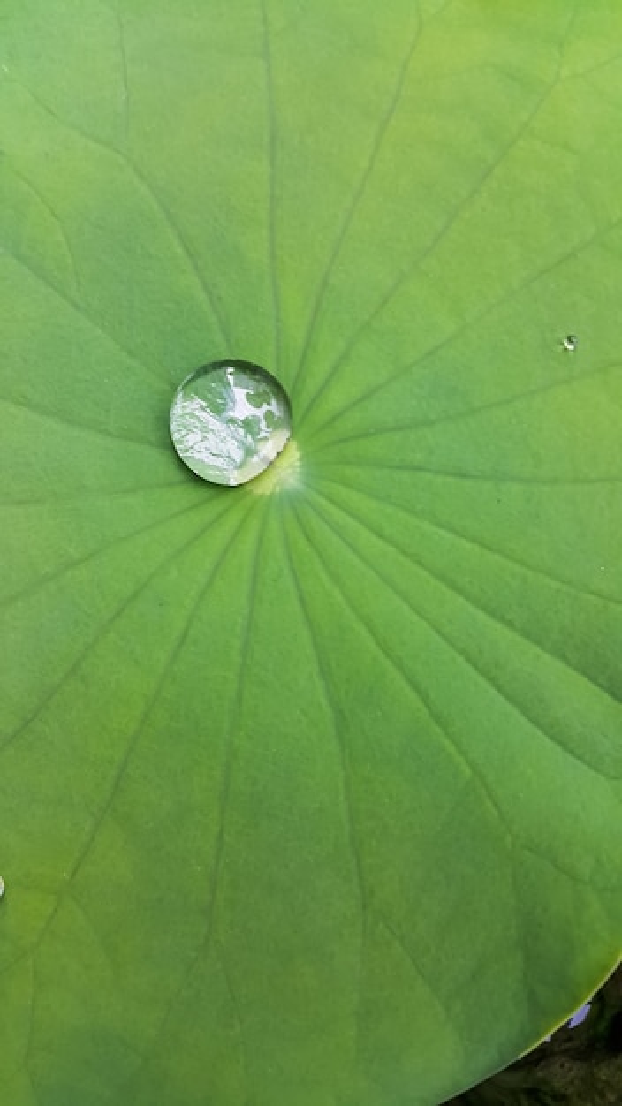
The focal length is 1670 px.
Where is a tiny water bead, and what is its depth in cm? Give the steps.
Position in the image: (230, 421)
Opposite edges: (204, 479), (255, 364)
Span in the image = sqrt((255 - 204)^2 + (479 - 364)^2) = 126 px
Actual span ≈ 2.1 cm
Distance = focal length * actual span / span in the image = 1670 * 2.1 / 126 = 27.8 cm
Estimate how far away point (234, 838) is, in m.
0.277
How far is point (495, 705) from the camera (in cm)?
27.6
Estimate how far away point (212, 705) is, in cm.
27.6
